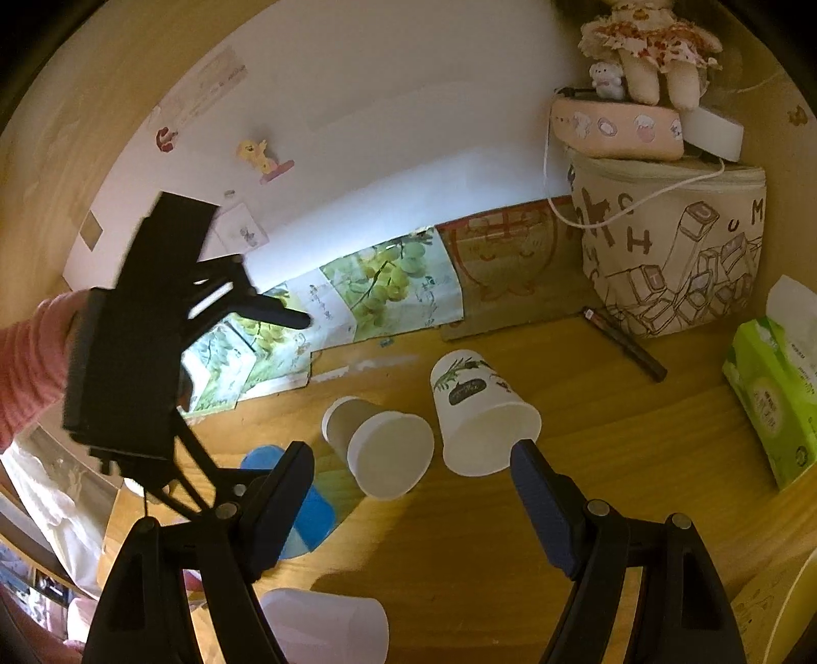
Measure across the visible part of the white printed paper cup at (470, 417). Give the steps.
Physical size ~ 6.1 cm
Edge pixels: (443, 446), (505, 381)
Apparent size = sqrt((505 - 443)**2 + (446 - 381)**2) = 90 px
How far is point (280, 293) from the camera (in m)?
0.41
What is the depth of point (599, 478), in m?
0.19
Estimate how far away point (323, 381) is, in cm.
38.6
